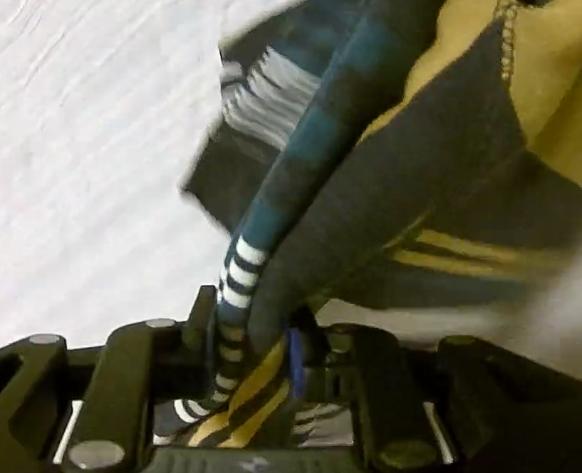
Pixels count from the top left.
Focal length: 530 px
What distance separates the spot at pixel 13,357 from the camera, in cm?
~8.8cm.
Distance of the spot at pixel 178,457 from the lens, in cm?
~6.8cm.
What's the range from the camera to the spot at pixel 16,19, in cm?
~62.1cm.
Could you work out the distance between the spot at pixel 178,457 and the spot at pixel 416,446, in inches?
~1.3in.
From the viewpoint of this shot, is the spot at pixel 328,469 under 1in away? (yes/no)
No.
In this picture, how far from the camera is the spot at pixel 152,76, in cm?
~46.2cm.
